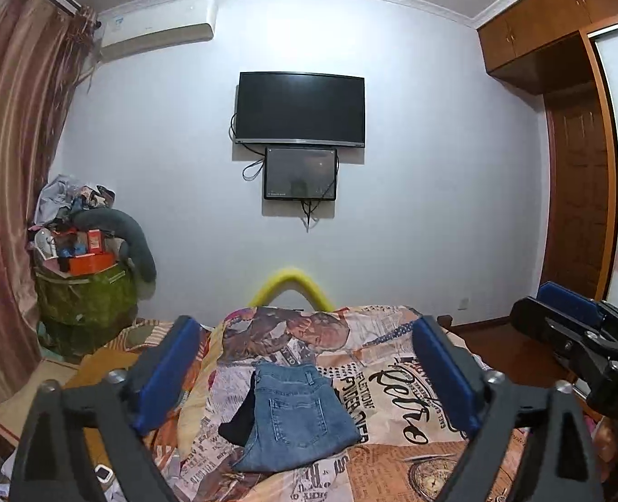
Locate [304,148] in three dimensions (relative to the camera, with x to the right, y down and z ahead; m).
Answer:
(-0.023, -0.560, 1.454)

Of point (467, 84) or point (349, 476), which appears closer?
point (349, 476)

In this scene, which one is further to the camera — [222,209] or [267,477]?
[222,209]

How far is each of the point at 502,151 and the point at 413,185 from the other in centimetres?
89.6

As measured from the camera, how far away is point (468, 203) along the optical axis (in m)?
1.698

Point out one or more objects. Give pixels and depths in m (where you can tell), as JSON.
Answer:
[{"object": "green bag", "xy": [83, 299], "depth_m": 1.090}, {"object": "blue denim pants", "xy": [300, 412], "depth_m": 0.540}, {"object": "wooden wardrobe", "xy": [576, 177]}, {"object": "printed bedspread", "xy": [395, 458], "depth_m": 0.395}, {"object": "television", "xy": [300, 109], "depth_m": 1.400}]

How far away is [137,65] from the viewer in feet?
4.210

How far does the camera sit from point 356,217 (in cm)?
163.1

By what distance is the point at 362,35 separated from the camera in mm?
1395

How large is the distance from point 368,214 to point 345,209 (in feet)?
0.492

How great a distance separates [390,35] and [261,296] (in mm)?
1923

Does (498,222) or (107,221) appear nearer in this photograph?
(107,221)

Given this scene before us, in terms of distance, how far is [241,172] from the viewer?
1.515m

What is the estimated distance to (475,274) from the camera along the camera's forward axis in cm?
182.1

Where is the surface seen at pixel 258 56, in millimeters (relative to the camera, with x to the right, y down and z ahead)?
(-304, -1175, 1375)

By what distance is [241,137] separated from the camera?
140.4 cm

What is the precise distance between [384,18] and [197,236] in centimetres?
193.1

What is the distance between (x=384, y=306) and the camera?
37.50 inches
